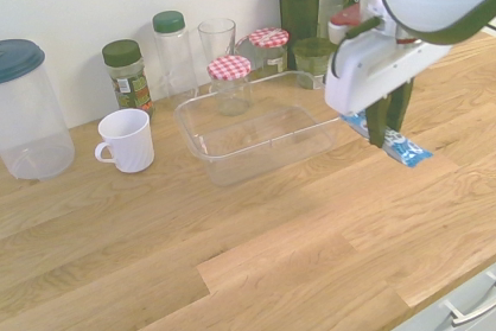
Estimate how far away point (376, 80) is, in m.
0.505
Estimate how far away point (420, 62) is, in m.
0.547
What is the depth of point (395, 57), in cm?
51.3
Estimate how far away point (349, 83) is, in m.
0.477
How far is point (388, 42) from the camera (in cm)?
48.5
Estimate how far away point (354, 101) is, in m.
0.497
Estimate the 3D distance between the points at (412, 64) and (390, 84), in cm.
3.8
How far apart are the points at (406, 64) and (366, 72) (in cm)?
6.9
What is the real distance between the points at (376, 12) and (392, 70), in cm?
7.4
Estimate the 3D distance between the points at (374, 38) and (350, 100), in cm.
6.8
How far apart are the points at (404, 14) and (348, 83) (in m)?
0.133
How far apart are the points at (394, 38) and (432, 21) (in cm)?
15.3
